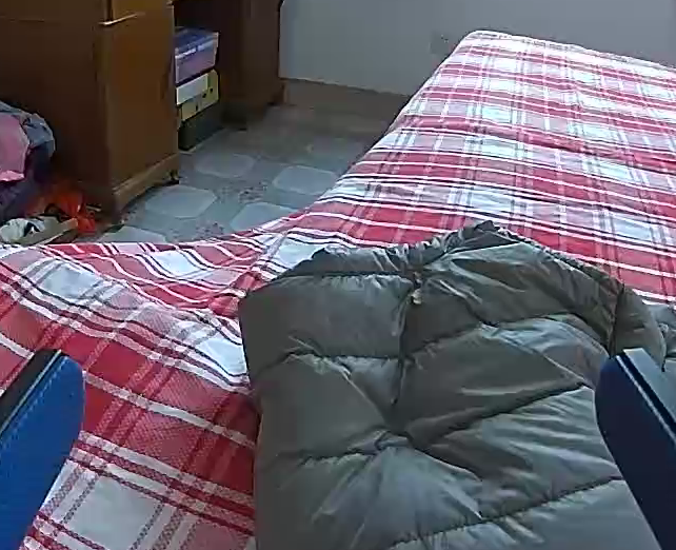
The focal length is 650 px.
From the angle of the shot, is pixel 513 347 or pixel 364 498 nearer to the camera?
pixel 364 498

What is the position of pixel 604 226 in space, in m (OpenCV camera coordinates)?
(0.289, -0.046, 0.662)

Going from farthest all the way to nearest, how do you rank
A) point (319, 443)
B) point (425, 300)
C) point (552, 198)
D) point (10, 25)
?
point (10, 25)
point (552, 198)
point (425, 300)
point (319, 443)

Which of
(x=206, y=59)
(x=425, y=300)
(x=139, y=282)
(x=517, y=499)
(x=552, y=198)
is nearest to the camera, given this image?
(x=517, y=499)

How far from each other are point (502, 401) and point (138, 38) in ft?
5.14

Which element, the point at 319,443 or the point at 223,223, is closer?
the point at 319,443

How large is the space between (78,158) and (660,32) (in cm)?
201.6

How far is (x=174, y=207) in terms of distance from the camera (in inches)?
71.73

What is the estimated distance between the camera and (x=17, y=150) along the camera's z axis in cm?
149.7

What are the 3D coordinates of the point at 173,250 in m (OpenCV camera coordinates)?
(-0.165, -0.022, 0.640)

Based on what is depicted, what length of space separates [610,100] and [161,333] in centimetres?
96.1

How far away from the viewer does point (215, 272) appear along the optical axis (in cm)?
58.0

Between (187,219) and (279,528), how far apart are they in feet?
5.13

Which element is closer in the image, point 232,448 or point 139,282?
point 232,448

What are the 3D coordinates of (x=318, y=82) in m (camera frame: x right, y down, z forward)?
(-0.080, -0.786, 2.583)

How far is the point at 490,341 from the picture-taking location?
334mm

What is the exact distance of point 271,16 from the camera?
232.8cm

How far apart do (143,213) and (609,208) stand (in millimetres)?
1389

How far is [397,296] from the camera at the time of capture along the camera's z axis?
0.37 metres

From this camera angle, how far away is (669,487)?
0.268 feet

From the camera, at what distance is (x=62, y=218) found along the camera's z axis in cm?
162.9

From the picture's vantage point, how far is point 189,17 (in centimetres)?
207.4

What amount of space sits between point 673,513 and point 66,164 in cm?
184.2
